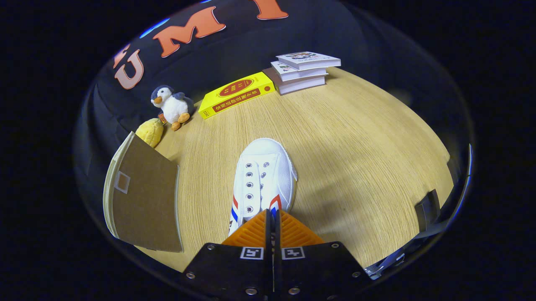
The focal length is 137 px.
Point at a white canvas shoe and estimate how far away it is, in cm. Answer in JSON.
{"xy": [264, 179], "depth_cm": 16.7}
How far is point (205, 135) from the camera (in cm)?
36.4
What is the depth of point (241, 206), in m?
0.151
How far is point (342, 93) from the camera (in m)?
0.309
